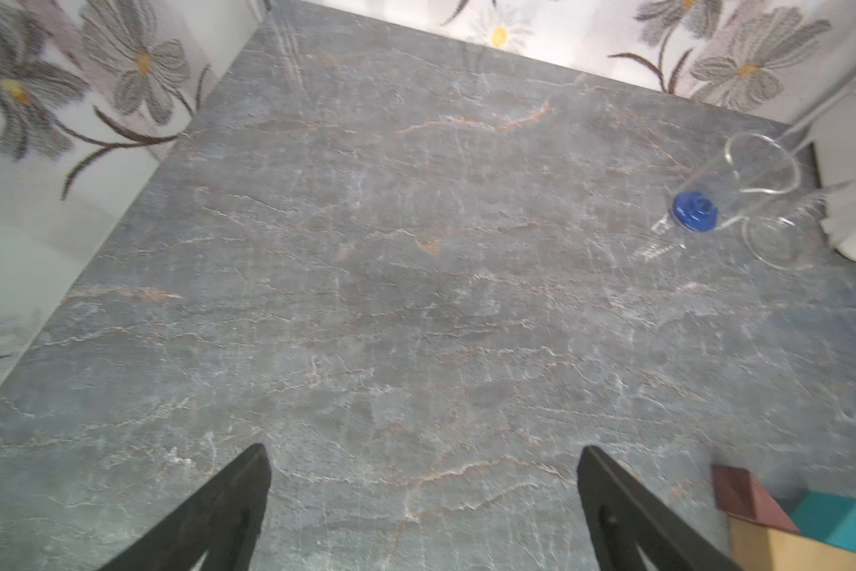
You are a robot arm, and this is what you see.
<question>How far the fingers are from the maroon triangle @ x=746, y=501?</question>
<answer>Looks like 0.263 m.</answer>
